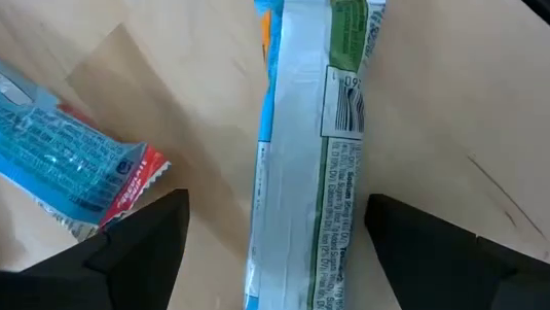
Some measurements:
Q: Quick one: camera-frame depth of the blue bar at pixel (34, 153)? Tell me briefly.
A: Approximately 0.108 m.
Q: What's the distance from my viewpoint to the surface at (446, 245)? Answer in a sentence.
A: The surface at (446, 245) sits about 0.074 m away.
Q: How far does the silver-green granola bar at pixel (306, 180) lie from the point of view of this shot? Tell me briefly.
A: Estimated at 0.099 m.
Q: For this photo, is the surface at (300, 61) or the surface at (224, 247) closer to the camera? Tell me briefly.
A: The surface at (300, 61), it seems.
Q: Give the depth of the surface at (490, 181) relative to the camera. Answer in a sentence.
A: The camera is 0.113 m from the surface at (490, 181).
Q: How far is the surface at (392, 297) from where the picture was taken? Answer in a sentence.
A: That's 0.115 m.
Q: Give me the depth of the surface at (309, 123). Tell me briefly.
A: Roughly 0.098 m.
